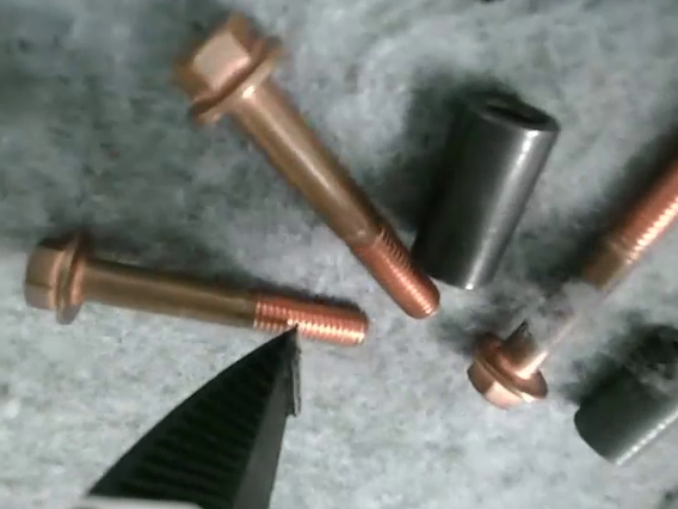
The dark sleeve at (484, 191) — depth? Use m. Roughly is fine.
The image puts the dark sleeve at (484, 191) at a depth of 0.10 meters.

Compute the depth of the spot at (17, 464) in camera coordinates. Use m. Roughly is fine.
From the viewpoint of this photo, the spot at (17, 464) is 0.17 meters away.

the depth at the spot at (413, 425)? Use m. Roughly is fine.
The range from the camera to the spot at (413, 425) is 0.15 meters.

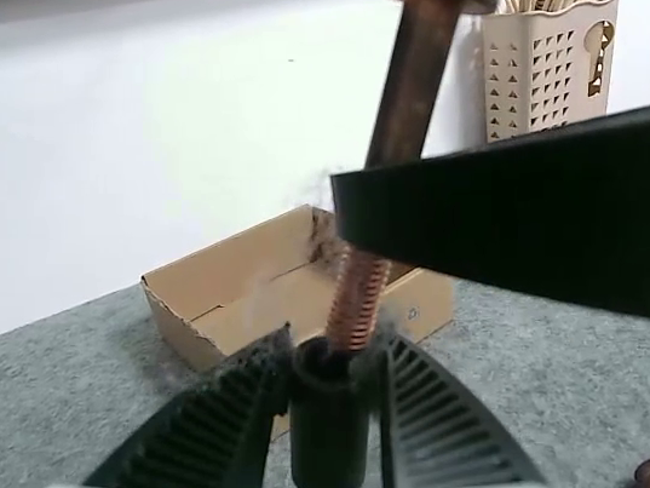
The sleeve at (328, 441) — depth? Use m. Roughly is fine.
The image puts the sleeve at (328, 441) at a depth of 0.12 meters.

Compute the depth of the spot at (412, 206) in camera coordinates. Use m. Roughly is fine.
From the viewpoint of this photo, the spot at (412, 206) is 0.09 meters away.

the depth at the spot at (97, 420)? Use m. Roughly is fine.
The range from the camera to the spot at (97, 420) is 0.33 meters.

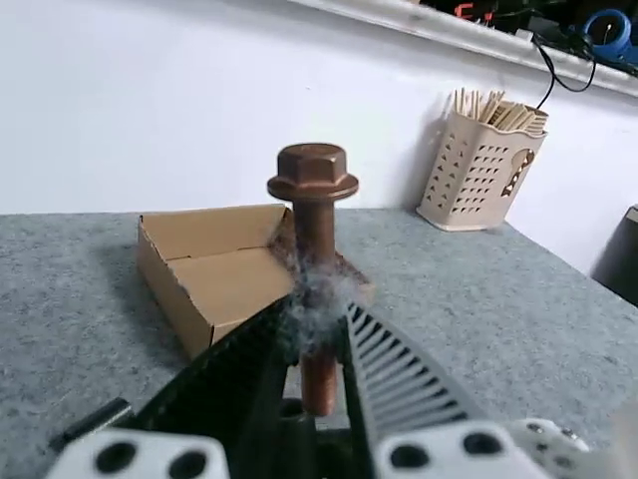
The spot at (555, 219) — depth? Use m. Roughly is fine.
The image puts the spot at (555, 219) at a depth of 1.01 meters.

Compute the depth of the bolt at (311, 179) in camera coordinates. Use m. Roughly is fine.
From the viewpoint of this photo, the bolt at (311, 179) is 0.11 meters away.

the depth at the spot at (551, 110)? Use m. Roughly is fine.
The range from the camera to the spot at (551, 110) is 0.80 meters.

